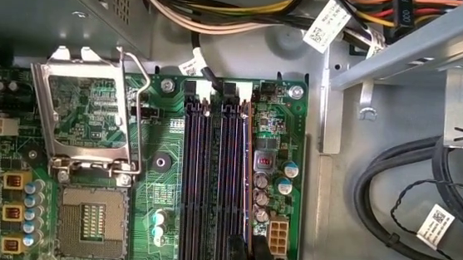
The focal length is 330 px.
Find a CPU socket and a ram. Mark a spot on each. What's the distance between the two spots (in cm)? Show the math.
CPU socket: pixel (91, 223), depth ≈ 18.9 cm
Ram: pixel (247, 174), depth ≈ 17.9 cm
Difference in the image plane ≈ 9.4 cm
Depth difference = 18.9 − 17.9 = 1.0 cm
Total distance = √(difference in the image plane² + depth difference²) = √(9.4² + 1.0²) = 9.5 cm
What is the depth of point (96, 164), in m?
0.182
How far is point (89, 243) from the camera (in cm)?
18.8
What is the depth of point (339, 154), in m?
0.200
